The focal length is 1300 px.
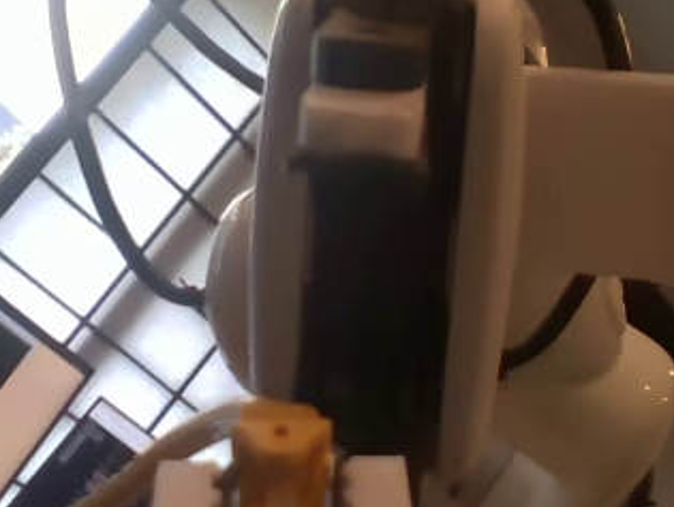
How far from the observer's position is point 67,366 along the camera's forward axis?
2417 mm

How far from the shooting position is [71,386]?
95.38 inches

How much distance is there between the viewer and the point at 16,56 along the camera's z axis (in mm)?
3159

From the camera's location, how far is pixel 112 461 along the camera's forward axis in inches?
96.53

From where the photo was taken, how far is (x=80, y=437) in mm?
2442

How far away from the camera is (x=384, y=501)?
0.124 metres

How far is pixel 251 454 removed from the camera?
128mm

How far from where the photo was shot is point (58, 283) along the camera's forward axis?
3.141m

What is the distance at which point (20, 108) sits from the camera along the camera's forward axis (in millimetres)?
3172

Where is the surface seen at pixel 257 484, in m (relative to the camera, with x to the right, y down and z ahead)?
(-0.008, 0.022, 0.127)
